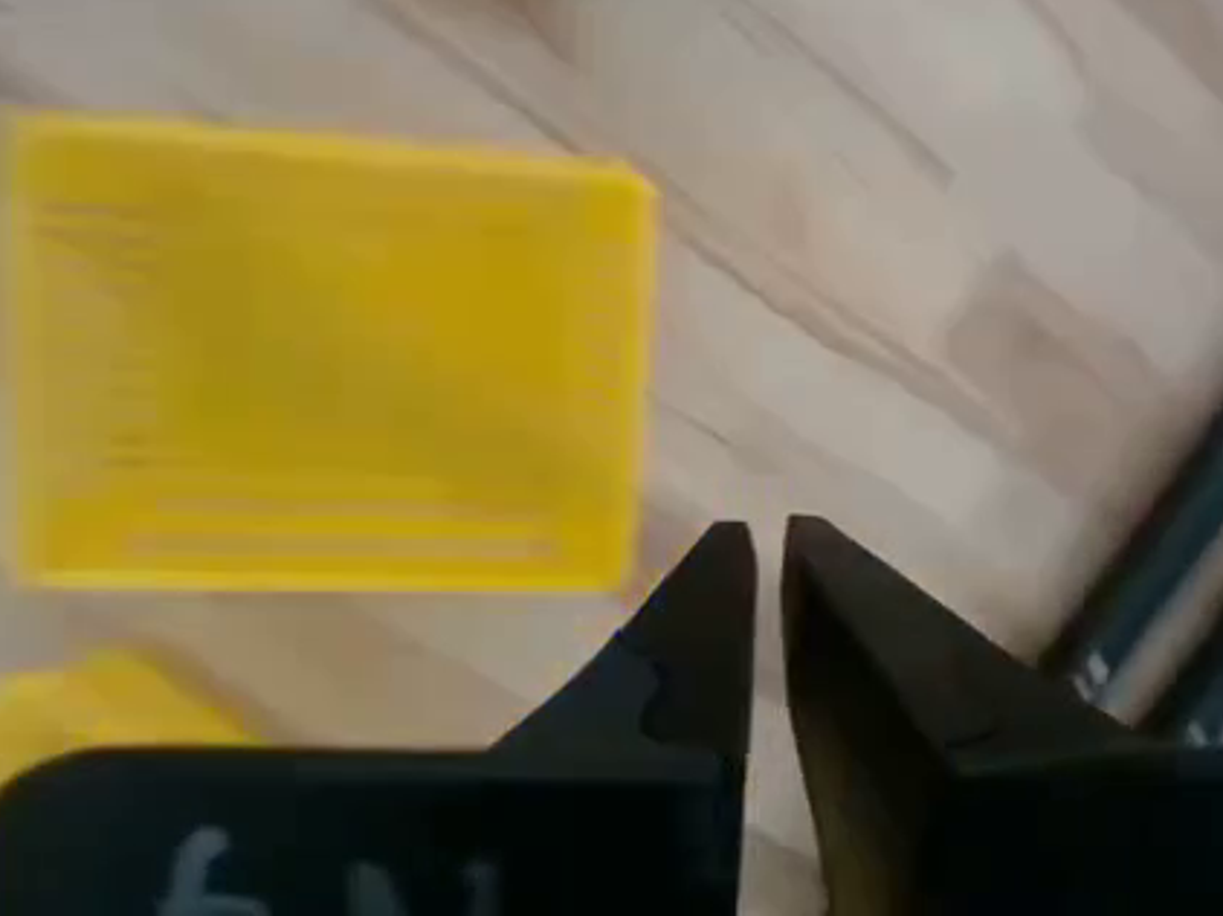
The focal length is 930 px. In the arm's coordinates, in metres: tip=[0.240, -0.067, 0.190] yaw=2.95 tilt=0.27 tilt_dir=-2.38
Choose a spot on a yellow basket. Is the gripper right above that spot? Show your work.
Yellow basket: at (323, 355)
Going straight down, the gripper lands at: (617, 369)
Offset right in the picture ~ -0.091 m
Offset up in the picture ~ 0.006 m
Picture right, in the arm's axes = (cos(yaw), sin(yaw)) = (cos(2.95), sin(2.95)) = (-0.982, 0.190)
Picture up, in the arm's axes = (-sin(yaw), cos(yaw)) = (-0.190, -0.982)
Move = offset right * picture right + offset up * picture up = -0.091 * (-0.982, 0.190) + 0.006 * (-0.190, -0.982) = (0.088, -0.023) m
New position = tip + move = (0.240, -0.067) + (0.088, -0.023) = (0.328, -0.090) m
Distance to move = sqrt(0.088**2 + (-0.023)**2) = 0.091 m
Lined up (within 0.02 m)? 0.091 >= 0.02, so no
